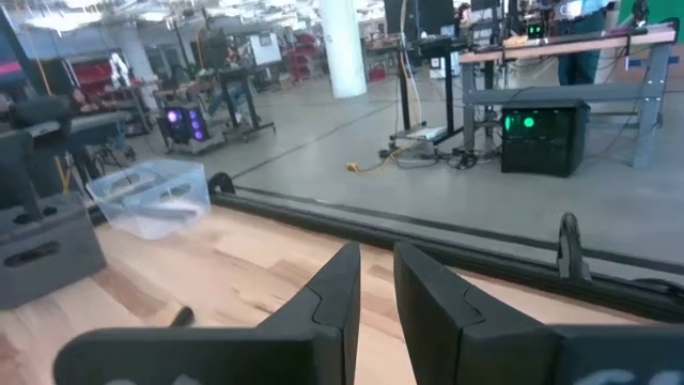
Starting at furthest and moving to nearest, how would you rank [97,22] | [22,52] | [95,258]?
[97,22], [22,52], [95,258]

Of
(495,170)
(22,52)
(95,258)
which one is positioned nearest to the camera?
(95,258)

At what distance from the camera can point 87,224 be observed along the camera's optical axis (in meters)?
0.481

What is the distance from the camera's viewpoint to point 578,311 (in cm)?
29.6

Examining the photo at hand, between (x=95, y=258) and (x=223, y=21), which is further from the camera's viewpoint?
(x=223, y=21)

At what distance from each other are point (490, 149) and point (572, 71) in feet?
2.903

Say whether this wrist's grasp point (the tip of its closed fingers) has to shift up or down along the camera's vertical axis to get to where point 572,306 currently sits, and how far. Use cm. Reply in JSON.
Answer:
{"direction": "down", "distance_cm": 8.1}

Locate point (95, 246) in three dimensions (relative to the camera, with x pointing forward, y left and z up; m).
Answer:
(0.494, 0.357, -0.076)

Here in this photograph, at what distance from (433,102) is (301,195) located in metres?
2.059

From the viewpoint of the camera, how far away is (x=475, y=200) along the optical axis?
227.8 cm

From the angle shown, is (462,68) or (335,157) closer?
(462,68)

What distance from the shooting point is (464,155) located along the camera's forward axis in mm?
2844

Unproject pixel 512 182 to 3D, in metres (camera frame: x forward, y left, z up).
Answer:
(2.437, -1.198, 0.082)

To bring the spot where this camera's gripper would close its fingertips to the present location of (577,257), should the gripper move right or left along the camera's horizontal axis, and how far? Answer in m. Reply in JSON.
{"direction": "right", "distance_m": 0.207}

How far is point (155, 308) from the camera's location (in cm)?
39.6

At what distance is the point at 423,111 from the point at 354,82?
1.479 meters

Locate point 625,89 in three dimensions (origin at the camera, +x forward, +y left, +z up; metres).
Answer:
(2.208, -1.824, 0.675)

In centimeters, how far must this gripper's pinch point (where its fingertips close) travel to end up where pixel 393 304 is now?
25.3

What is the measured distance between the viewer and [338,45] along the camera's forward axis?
4706 mm

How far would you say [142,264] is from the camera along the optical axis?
0.493 metres

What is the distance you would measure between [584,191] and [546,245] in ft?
2.345

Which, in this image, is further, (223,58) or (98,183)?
(223,58)

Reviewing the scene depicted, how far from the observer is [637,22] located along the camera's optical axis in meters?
2.217

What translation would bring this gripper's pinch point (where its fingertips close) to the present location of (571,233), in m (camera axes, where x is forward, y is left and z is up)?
(0.226, -0.212, -0.020)

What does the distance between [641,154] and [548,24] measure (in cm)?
113.5

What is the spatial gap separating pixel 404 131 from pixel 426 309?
11.638 ft

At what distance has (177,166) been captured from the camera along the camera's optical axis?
64.9 centimetres
